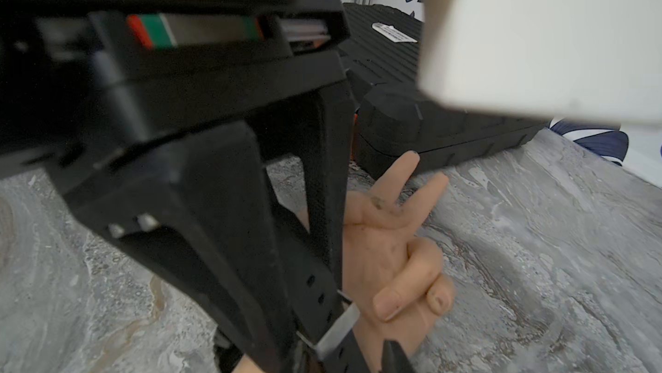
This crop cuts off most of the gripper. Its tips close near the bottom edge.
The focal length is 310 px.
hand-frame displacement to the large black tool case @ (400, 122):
Right 4.3 cm, up 1.1 cm, forward 20.4 cm.
